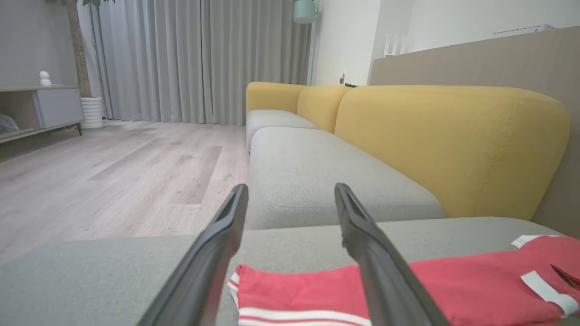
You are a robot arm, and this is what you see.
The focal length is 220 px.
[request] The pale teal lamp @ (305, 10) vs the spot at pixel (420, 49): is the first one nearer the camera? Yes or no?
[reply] No.
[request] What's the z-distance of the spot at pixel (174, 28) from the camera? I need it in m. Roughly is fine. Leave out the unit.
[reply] 2.9
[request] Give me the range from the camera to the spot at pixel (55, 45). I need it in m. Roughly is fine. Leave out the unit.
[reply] 2.2
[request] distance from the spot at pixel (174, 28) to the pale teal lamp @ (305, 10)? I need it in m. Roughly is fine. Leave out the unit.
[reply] 1.8
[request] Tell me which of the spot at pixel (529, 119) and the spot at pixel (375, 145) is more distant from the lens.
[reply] spot at pixel (375, 145)
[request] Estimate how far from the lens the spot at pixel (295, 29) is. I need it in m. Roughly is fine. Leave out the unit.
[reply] 3.2
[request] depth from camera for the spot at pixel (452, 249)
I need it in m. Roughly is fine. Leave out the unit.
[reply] 0.4
